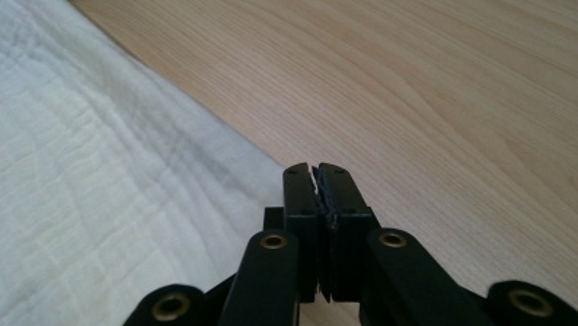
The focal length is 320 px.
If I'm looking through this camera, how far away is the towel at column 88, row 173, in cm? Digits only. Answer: 16.1
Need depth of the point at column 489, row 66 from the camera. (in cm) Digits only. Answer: 18.6
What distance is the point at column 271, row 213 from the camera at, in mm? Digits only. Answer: 89
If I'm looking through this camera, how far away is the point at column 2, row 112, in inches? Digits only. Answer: 7.3
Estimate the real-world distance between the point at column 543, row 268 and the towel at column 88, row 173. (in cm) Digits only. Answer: 21.4
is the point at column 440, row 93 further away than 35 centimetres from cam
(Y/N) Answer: N
